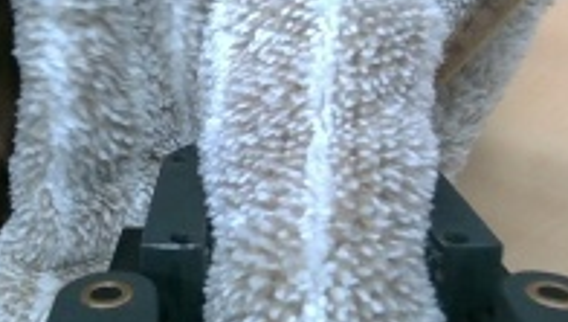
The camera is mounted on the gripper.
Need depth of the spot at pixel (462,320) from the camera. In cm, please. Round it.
8 cm
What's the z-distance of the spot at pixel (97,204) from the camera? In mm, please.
104 mm
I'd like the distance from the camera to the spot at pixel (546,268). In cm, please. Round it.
16 cm
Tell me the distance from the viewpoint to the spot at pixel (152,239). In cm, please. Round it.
8 cm
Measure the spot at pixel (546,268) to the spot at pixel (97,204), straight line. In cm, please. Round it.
11 cm
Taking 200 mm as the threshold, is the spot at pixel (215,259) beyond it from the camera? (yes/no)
no
